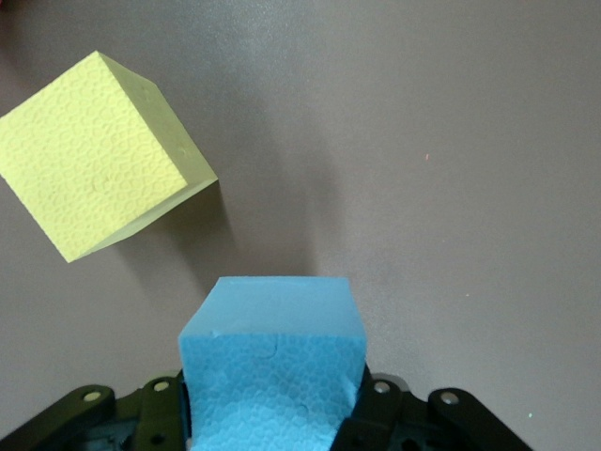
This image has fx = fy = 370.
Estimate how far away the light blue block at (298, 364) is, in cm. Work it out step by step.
Physical span: about 5.8 cm
Edges: (183, 364), (363, 364)
Span in the image = 363 - 183 = 180 px
Distance = focal length * physical span / span in the image = 370 * 5.8 / 180 = 11.9 cm
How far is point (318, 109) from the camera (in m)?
0.202
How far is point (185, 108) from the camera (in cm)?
19.9
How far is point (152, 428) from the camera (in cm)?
8.8
